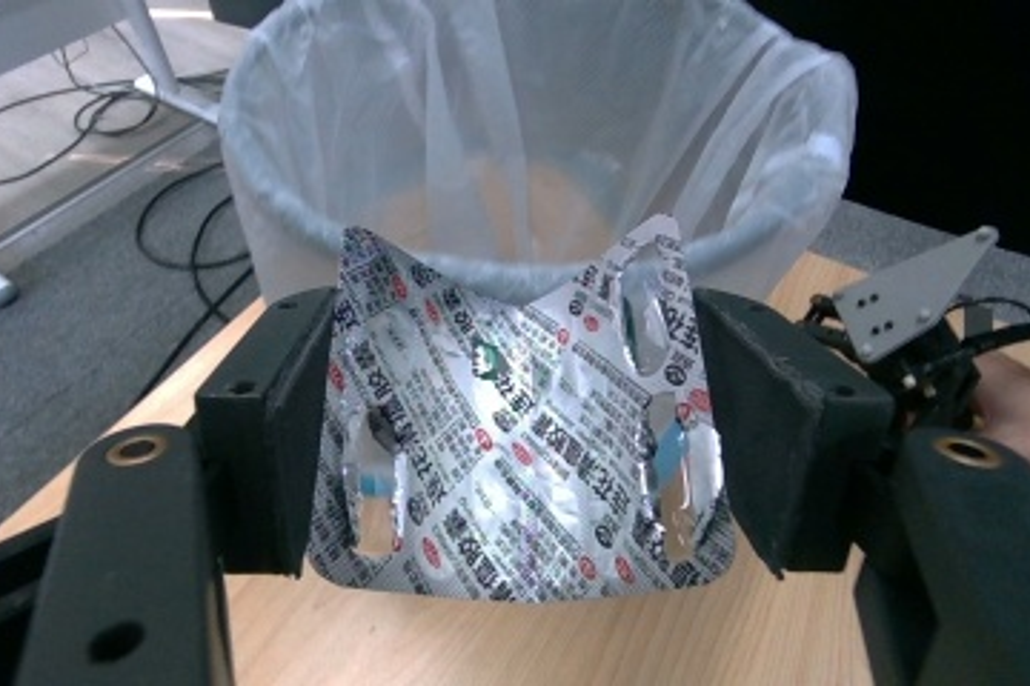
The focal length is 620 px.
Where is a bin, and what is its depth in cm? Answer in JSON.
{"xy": [482, 127], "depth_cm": 36.7}
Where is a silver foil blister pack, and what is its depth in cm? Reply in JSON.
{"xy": [519, 484], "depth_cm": 9.6}
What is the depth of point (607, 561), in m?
0.093
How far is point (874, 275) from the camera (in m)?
0.363
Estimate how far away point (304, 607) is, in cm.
37.7
